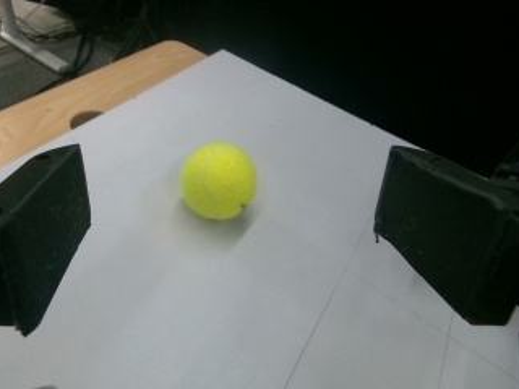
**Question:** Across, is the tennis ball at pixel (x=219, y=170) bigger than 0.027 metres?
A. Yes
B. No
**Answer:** A

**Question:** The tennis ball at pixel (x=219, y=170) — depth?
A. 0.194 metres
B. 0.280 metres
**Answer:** B

